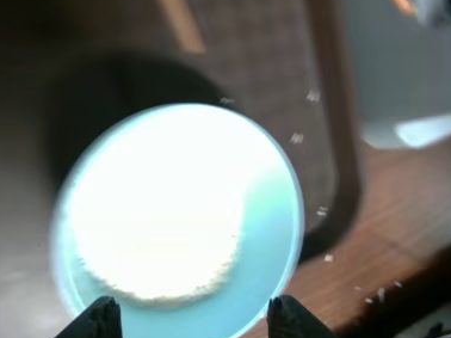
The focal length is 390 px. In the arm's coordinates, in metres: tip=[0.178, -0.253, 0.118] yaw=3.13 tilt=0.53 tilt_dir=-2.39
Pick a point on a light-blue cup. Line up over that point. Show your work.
Light-blue cup: at (168, 333)
Going straight down, the gripper lands at: (103, 224)
Offset right in the picture ≈ 0.030 m
Offset up in the picture ≈ -0.057 m
Picture right, in the arm's axes = (cos(yaw), sin(yaw)) = (cos(3.13), sin(3.13)) = (-1.000, 0.012)
Picture up, in the arm's axes = (-sin(yaw), cos(yaw)) = (-0.012, -1.000)
Move = offset right · picture right + offset up · picture up = 0.030 · (-1.000, 0.012) + (-0.057) · (-0.012, -1.000) = (-0.029, 0.057) m
Target = tip + move = (0.178, -0.253) + (-0.029, 0.057) = (0.149, -0.196) m
Length of the move = √((-0.029)² + 0.057²) = 0.064 m
Already lined up (within 0.02 m)? 0.064 ≥ 0.02, so no
